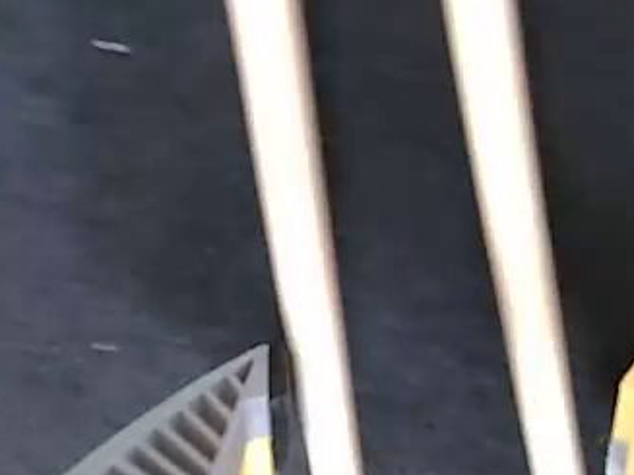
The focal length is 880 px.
Relative to the camera, the surface at (507, 386) sits at a depth of 12.1 cm.
The distance between the camera and the surface at (505, 309) comes out to 11.6 cm.
The range from the camera to the surface at (576, 309) is 11.5 cm.
Measured in 3D, the distance from the surface at (507, 386) to the surface at (361, 336) is 2.1 cm.
The surface at (361, 336) sits 11.9 cm from the camera.
Measured point to point, the surface at (505, 309) and the surface at (86, 123) are 5.9 cm apart.
Measured from the camera, the surface at (472, 272) is 11.4 cm away.
From the viewpoint of this photo, the surface at (86, 123) is 11.1 cm away.
